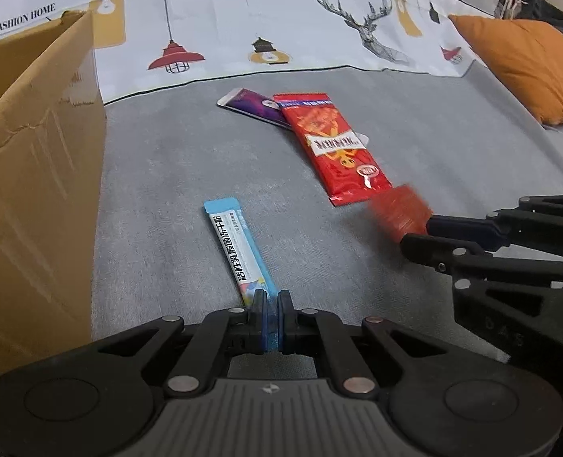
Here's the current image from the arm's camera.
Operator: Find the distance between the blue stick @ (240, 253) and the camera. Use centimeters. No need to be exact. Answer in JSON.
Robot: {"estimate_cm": 19}
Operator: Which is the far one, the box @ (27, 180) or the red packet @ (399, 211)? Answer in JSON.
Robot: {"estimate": "red packet"}
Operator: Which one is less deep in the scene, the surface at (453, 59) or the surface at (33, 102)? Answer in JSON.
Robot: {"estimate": "surface at (33, 102)"}
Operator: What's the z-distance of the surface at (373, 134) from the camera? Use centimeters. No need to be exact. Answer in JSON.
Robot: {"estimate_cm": 30}
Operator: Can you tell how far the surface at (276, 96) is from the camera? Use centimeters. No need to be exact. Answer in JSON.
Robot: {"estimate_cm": 28}
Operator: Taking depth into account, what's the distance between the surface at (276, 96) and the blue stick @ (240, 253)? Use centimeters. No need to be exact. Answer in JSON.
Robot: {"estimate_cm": 18}
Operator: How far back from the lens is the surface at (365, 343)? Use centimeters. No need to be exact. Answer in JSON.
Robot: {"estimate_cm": 9}
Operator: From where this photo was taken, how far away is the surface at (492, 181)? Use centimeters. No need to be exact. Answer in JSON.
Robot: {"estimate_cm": 28}
